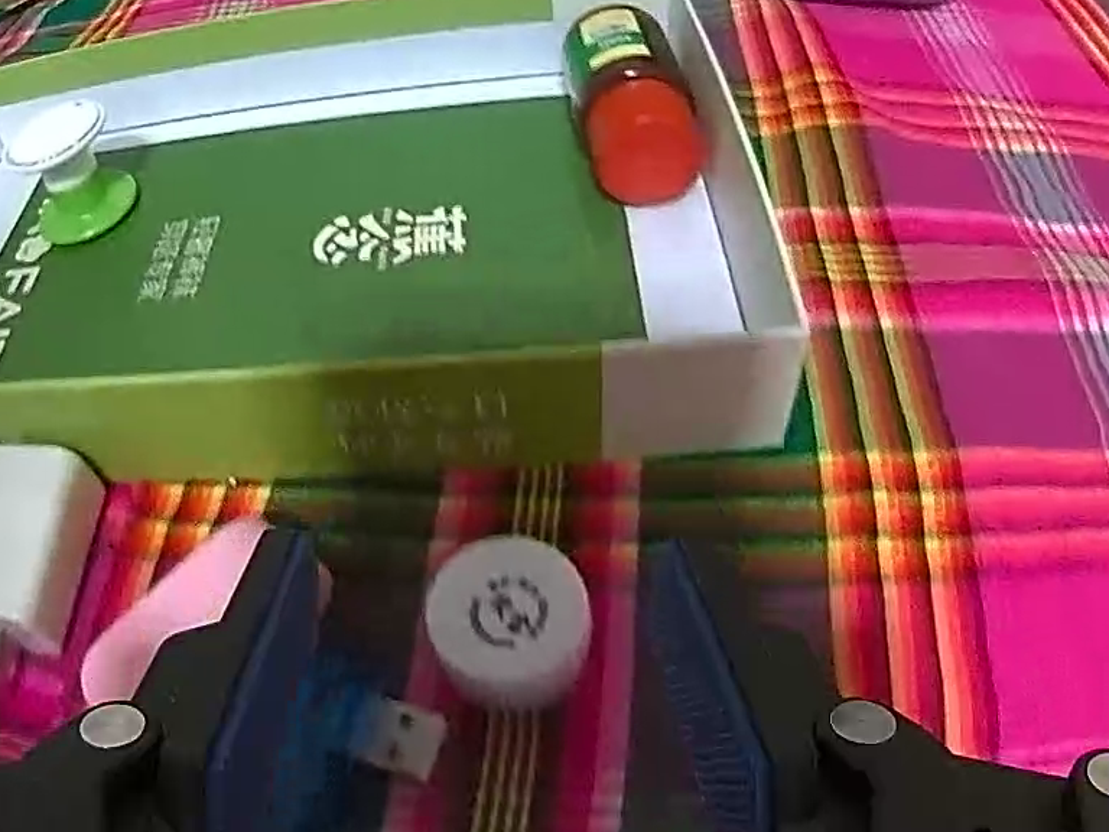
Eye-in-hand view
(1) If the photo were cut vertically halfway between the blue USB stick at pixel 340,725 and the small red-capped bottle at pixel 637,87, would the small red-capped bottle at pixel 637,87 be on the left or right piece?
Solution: right
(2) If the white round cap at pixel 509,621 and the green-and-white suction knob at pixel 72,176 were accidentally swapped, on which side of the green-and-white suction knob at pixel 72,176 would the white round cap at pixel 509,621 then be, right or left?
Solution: left
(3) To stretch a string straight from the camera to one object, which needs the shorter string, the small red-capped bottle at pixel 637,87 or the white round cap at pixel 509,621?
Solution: the white round cap
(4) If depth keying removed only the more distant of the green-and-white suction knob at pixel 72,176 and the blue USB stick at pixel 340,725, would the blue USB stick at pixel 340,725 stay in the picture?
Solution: yes
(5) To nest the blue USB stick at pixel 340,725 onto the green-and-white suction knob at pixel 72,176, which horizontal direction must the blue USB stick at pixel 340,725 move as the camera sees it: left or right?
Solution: left
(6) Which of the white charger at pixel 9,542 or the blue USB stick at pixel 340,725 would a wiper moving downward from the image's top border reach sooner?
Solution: the white charger
